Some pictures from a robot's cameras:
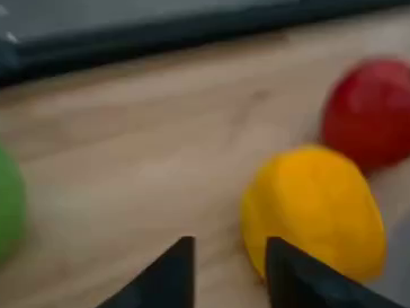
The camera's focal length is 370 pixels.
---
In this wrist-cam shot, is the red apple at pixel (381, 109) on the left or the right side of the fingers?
Hmm, right.
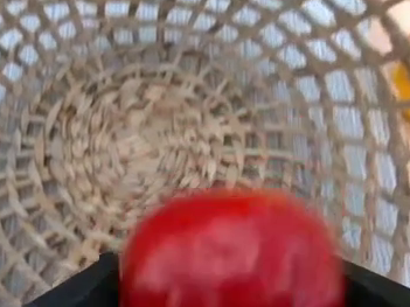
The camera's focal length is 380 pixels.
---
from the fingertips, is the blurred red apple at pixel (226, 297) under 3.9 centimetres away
Yes.
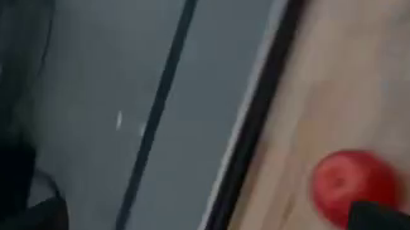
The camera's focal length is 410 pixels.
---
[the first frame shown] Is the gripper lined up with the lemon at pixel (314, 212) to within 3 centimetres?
No.
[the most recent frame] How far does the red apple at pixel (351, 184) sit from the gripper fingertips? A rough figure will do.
29 centimetres.
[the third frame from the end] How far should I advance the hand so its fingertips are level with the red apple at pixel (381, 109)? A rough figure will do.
Roughly 16 centimetres.
